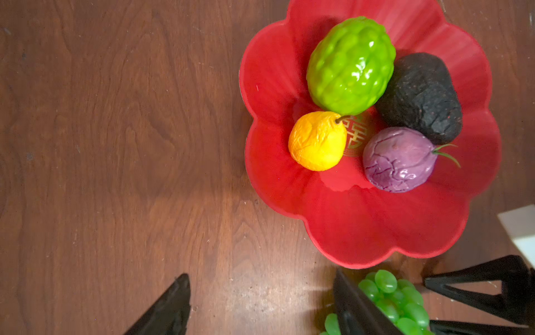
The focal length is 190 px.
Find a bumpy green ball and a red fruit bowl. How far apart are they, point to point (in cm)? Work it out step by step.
Bumpy green ball: at (350, 66), depth ≈ 15.7 cm
Red fruit bowl: at (361, 226), depth ≈ 17.7 cm
Gap across the image ≈ 13.2 cm
Depth gap = 17.7 − 15.7 = 2.0 cm
Straight-line distance = √(gap across the image² + depth gap²) = √(13.2² + 2.0²) = 13.4 cm
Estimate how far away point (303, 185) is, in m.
0.18
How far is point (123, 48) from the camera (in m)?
0.19
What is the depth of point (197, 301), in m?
0.19
